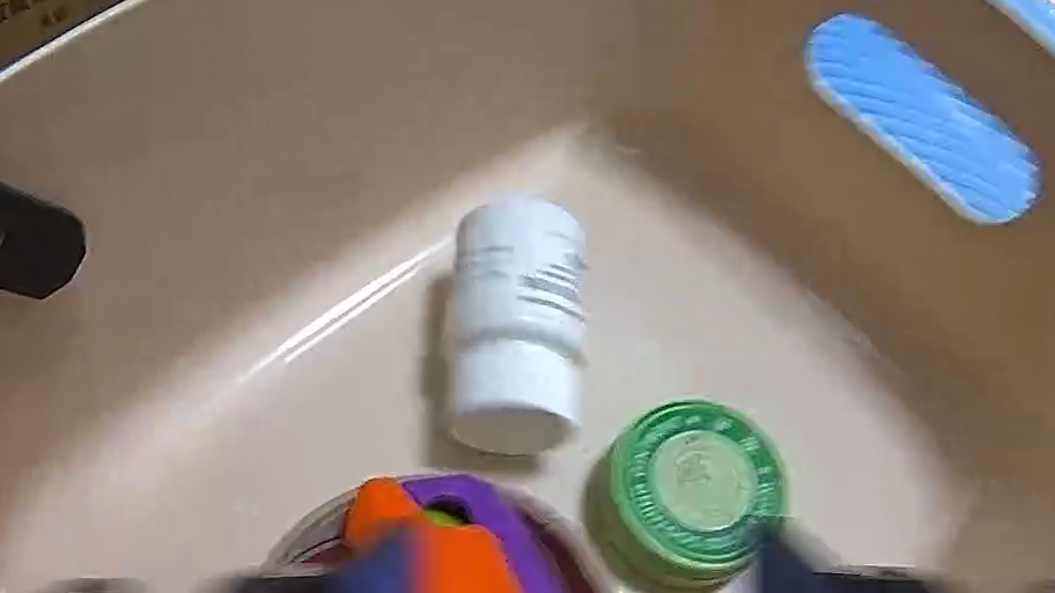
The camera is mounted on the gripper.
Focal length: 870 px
compared to the white bottle, the green tin at <694, 490> is more to the right in this shot.
In image terms, the vertical direction the green tin at <694, 490> must move to reach the white bottle is up.
